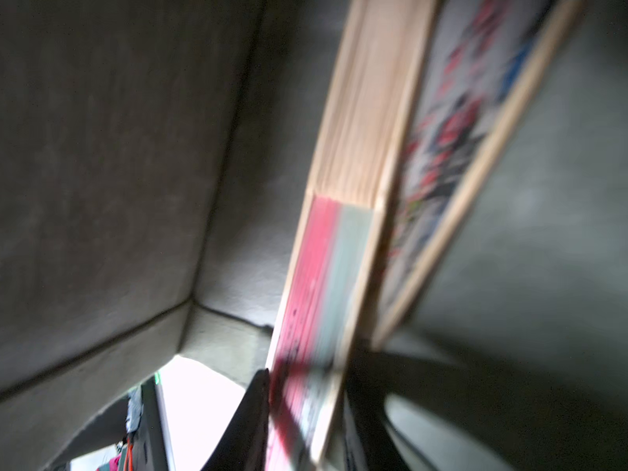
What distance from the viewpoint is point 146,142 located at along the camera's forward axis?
0.219 ft

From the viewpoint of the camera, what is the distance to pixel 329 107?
0.082 meters

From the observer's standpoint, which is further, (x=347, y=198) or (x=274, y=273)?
(x=274, y=273)

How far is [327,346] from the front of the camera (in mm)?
84

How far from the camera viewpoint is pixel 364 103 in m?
0.078

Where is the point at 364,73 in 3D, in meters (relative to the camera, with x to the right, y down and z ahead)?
(0.015, -0.044, 0.078)

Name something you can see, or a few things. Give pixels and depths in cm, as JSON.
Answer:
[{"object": "folding fan", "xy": [319, 286], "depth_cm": 8.6}]

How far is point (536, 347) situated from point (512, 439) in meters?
0.021

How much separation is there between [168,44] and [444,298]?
3.65 inches

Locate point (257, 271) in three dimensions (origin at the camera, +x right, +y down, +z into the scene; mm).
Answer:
(-23, 13, 105)

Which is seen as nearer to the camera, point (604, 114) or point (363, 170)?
point (604, 114)

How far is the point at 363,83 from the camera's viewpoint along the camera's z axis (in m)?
0.078

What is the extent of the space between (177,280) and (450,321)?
0.097 metres

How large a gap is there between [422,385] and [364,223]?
0.046m

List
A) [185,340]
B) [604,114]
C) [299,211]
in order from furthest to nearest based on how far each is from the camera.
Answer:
[185,340] > [299,211] > [604,114]

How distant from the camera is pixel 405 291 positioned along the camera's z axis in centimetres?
7.9

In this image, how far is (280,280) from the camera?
102mm

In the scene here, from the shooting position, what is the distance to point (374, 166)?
0.258ft
